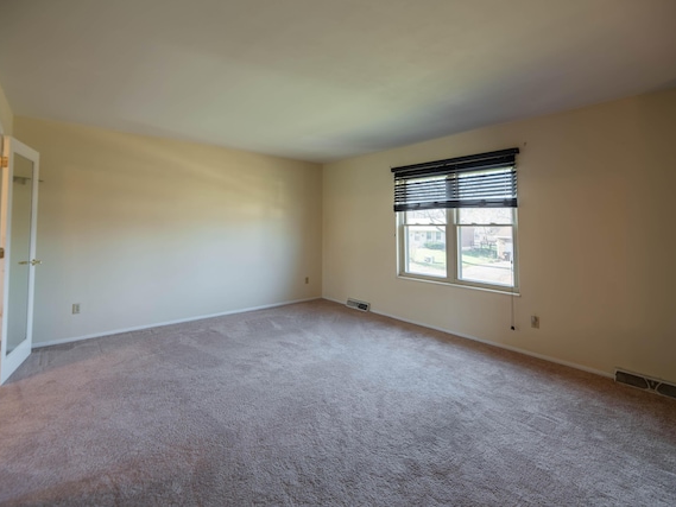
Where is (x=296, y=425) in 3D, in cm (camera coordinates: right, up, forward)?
(-28, -114, 214)

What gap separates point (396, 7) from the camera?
67.9 inches

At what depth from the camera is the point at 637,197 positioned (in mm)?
2809

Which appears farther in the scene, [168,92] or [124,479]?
[168,92]

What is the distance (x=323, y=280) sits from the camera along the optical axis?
6027mm

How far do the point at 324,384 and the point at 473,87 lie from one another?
2.74m

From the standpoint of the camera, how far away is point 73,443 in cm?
192

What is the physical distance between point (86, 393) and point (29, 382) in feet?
2.05

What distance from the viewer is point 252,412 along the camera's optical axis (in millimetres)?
2281

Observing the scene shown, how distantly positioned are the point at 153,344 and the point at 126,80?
104 inches

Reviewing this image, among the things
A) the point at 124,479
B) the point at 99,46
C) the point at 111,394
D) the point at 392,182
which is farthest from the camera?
the point at 392,182

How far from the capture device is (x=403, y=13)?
1.77 meters

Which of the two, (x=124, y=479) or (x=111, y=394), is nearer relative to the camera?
(x=124, y=479)

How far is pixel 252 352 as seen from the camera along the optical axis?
341cm

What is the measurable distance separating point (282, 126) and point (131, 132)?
1908 mm

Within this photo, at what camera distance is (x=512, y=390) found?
267 centimetres

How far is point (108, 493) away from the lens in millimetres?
1555

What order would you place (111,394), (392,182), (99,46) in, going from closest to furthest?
1. (99,46)
2. (111,394)
3. (392,182)

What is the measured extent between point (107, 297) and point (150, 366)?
4.72 ft

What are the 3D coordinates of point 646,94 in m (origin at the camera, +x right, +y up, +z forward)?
(2.57, 1.33, 2.75)

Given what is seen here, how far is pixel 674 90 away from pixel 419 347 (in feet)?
10.2

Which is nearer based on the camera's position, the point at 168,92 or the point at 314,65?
the point at 314,65

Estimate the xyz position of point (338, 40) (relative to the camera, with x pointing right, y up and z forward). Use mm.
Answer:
(-3, 1331, 2022)
